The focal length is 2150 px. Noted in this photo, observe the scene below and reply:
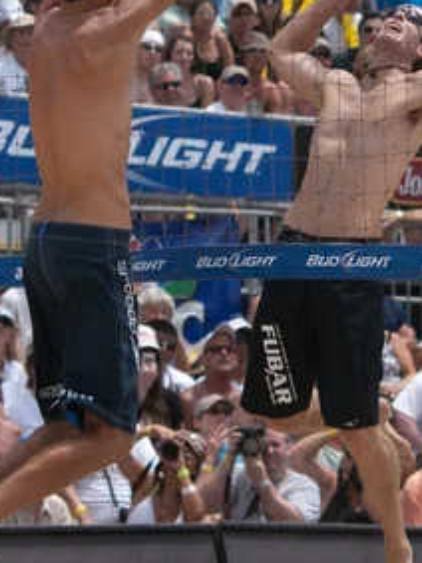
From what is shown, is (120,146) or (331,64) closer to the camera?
(120,146)

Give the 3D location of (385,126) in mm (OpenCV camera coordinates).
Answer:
(611, -544, 7546)

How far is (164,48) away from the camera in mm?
12650

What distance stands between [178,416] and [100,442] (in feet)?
13.6

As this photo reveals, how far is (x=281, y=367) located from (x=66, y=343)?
3.67 ft

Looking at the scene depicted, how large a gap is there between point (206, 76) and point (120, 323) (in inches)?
221

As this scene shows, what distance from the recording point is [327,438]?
1071 cm

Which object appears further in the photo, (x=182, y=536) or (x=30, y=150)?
(x=30, y=150)

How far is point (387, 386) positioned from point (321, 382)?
3932 mm

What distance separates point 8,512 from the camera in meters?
6.54

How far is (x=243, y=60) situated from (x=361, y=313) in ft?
15.8

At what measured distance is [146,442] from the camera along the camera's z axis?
10.5 metres

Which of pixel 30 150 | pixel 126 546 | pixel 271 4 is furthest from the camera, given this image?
pixel 271 4

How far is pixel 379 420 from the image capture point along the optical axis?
7403mm

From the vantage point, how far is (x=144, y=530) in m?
8.74

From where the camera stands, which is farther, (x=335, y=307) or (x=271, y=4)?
(x=271, y=4)

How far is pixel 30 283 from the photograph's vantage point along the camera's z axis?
266 inches

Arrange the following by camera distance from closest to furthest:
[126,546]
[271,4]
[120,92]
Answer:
[120,92]
[126,546]
[271,4]

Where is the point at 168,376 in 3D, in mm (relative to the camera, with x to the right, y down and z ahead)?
(-221, 493, 11161)

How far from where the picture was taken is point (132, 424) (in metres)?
6.66

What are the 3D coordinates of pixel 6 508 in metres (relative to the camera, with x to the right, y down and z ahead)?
(-0.61, 0.68, 6.50)

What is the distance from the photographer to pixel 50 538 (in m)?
8.65

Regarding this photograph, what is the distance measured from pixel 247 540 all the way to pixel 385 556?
2.62ft
